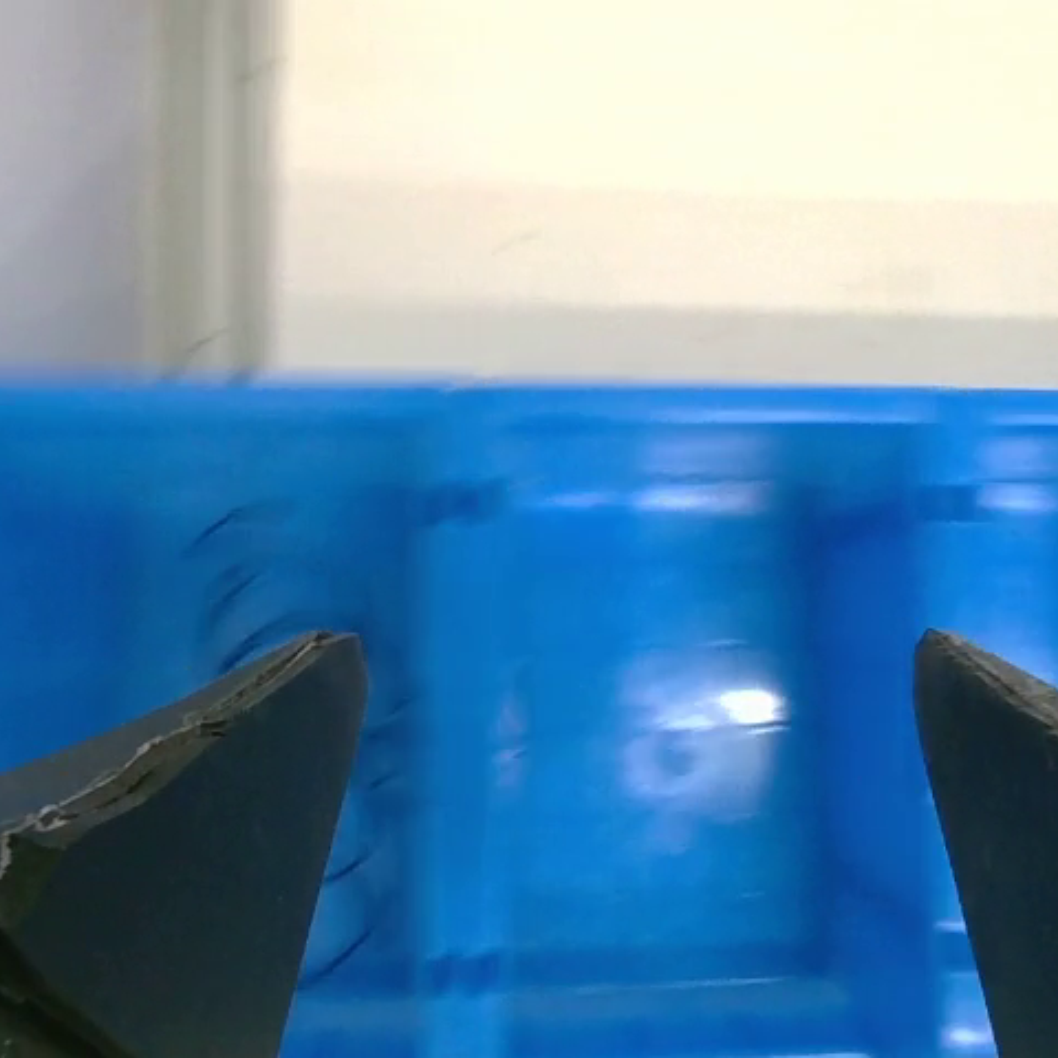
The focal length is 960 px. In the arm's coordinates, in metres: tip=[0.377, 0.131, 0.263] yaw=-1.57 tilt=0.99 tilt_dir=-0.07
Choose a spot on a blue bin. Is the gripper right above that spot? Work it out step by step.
Blue bin: at (642, 571)
Where the gripper would land: (587, 651)
Offset right in the picture: about 0.022 m
Offset up in the picture: about 0.033 m
Picture right, in the arm's axes = (cos(yaw), sin(yaw)) = (cos(-1.57), sin(-1.57)) = (0.001, -1.000)
Picture up, in the arm's axes = (-sin(yaw), cos(yaw)) = (1.000, 0.001)
Move = offset right * picture right + offset up * picture up = 0.022 * (0.001, -1.000) + 0.033 * (1.000, 0.001) = (0.033, -0.022) m
Target = tip + move = (0.377, 0.131) + (0.033, -0.022) = (0.410, 0.109) m
Length of the move = sqrt(0.033^2 + (-0.022)^2) = 0.040 m
Lined up (within 0.02 m)? 0.040 >= 0.02, so no
